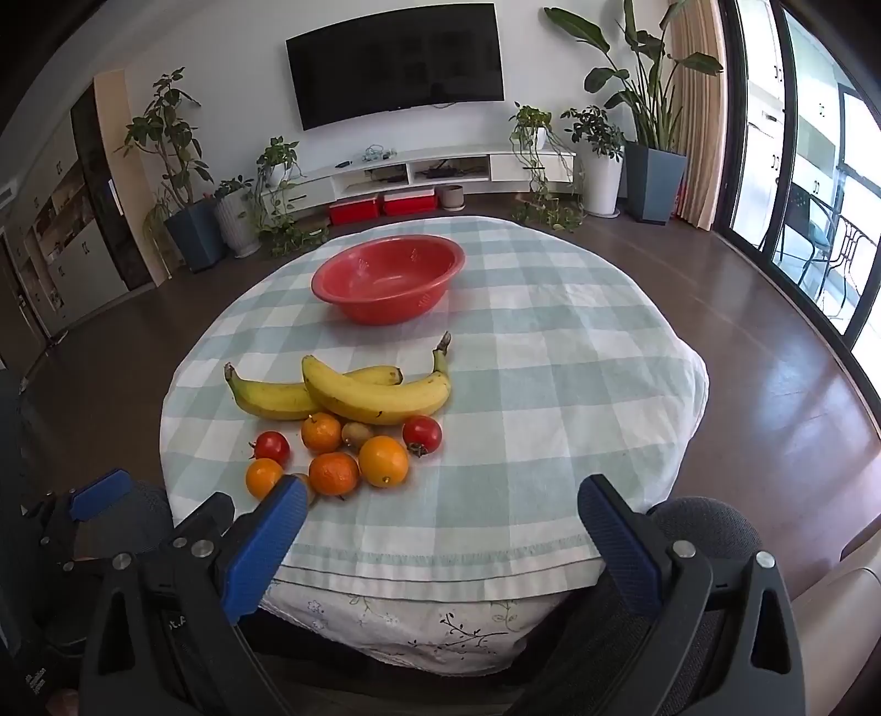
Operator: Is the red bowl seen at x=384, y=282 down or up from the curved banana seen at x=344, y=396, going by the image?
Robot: Up.
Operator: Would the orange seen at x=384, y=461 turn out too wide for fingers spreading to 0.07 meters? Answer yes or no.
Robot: No.
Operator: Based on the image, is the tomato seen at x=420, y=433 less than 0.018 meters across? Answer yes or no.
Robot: No.
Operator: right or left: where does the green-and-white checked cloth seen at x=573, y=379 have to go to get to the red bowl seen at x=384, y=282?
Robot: Left.
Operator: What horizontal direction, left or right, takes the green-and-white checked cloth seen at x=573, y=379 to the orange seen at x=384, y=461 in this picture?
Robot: Left.
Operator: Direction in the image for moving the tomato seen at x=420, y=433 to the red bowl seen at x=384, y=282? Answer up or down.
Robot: Up.
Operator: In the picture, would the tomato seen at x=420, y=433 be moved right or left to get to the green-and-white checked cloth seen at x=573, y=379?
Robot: Right.
